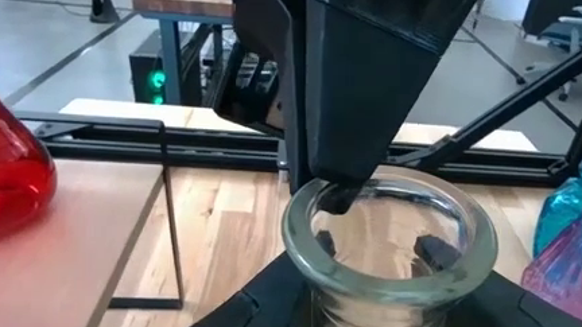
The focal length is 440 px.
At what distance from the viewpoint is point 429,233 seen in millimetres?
96

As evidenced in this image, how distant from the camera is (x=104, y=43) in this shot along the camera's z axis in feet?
12.288

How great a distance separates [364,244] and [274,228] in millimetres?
401

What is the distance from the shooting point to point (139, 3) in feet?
4.912

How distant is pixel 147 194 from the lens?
0.290 m

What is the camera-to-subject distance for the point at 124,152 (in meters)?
0.592

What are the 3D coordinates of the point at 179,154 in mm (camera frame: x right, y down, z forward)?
(-144, -12, 591)

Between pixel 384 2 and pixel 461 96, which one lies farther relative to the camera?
pixel 461 96

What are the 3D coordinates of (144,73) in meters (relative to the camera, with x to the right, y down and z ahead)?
(-0.650, -0.404, 2.053)

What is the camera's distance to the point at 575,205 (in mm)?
381

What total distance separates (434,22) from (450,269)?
0.056m

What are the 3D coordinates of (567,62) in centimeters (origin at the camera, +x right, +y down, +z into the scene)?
(33.8, -12.4, 50.3)

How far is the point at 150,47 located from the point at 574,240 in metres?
2.100

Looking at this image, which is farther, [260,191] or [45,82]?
[45,82]

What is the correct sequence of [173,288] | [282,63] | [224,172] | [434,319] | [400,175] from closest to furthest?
[434,319] → [400,175] → [282,63] → [173,288] → [224,172]

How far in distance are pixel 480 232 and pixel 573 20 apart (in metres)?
4.353

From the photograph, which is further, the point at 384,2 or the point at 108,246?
the point at 108,246

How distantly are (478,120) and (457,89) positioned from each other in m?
2.937

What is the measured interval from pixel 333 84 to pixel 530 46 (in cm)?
486.7

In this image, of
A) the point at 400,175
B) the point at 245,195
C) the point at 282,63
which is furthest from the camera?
the point at 245,195

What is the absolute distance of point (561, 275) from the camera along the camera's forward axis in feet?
1.195

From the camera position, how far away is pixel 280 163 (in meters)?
0.567

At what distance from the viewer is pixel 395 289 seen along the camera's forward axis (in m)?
0.067
